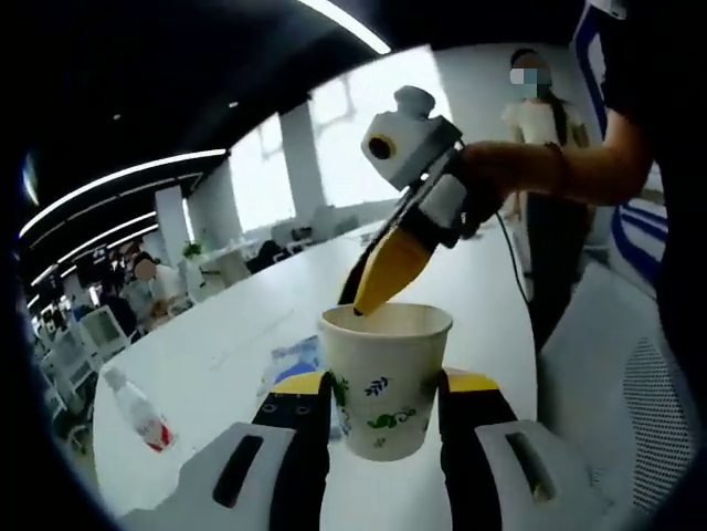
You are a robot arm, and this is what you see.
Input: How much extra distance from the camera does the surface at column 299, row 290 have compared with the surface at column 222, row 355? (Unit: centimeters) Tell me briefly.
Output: Around 32.3 cm deeper.
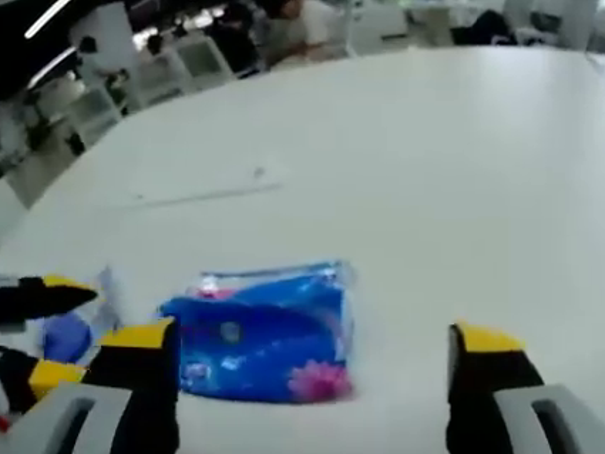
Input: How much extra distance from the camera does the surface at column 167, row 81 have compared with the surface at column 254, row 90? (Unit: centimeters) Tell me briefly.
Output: Around 165.4 cm deeper.
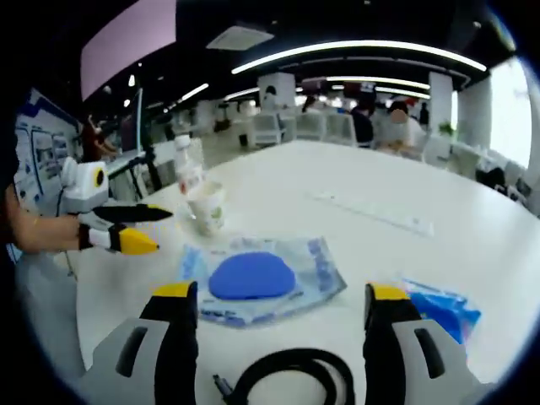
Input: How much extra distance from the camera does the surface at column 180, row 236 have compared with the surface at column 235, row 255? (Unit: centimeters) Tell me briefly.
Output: Around 6.4 cm deeper.
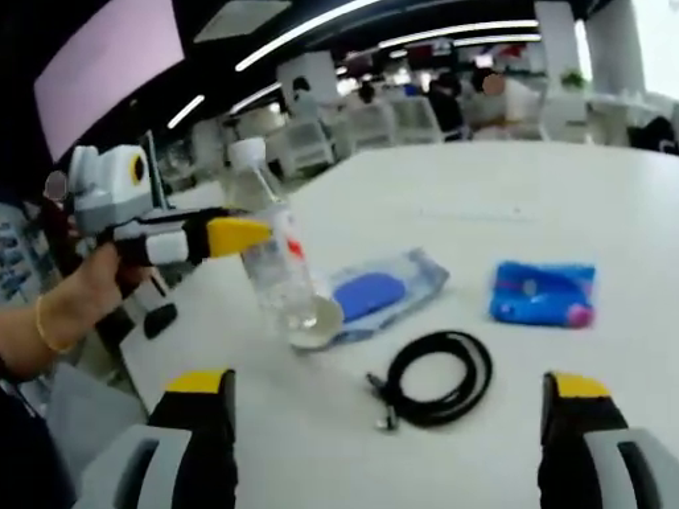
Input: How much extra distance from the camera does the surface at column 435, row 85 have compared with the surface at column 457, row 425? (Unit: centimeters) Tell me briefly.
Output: Around 173.0 cm deeper.
